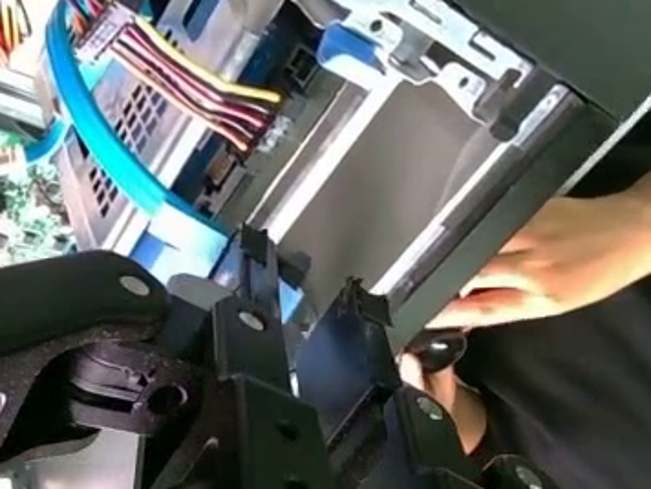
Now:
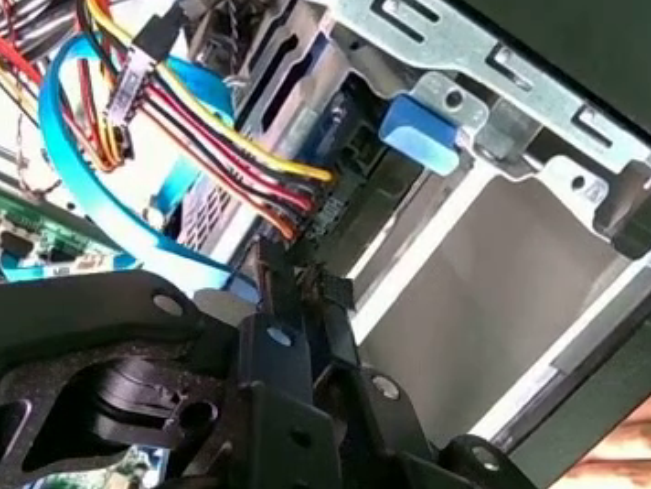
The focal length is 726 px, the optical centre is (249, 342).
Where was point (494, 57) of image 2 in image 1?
[415, 0]
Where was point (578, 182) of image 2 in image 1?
[464, 81]
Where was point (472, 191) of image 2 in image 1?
[383, 94]
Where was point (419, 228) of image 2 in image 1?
[341, 124]
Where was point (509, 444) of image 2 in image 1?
[410, 287]
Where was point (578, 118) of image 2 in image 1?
[473, 40]
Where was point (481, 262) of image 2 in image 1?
hidden
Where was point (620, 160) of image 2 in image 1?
[500, 69]
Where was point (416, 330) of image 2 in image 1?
hidden
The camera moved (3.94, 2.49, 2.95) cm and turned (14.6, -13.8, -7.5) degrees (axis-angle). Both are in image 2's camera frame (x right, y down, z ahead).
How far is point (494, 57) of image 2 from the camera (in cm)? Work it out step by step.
Same point in image 1: (415, 0)
Lens distortion: small
Corrected for the turn = (415, 0) rotated by (-14.6, 13.8, 7.5) degrees = (625, 221)
Shift in y = 221 - 57 = 164 px
Pixels from centre = 221 - 342 = -121 px
Depth = (focal length × move down - pixels from centre × move ahead) / shift = (726 × 2.49 - (-121) × 2.95) / 164 = (1807.74 - (-356.95)) / 164 = 2164.69 / 164 = 13.2 cm
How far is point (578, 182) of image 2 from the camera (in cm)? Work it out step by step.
Same point in image 1: (464, 81)
Lens distortion: small
Corrected for the turn = (464, 81) rotated by (-14.6, 13.8, 7.5) degrees = (678, 303)
Shift in y = 303 - 182 = 121 px
Pixels from centre = 303 - 342 = -39 px
Depth = (focal length × move down - pixels from centre × move ahead) / shift = (726 × 2.49 - (-39) × 2.95) / 121 = (1807.74 - (-115.05)) / 121 = 1922.79 / 121 = 15.9 cm
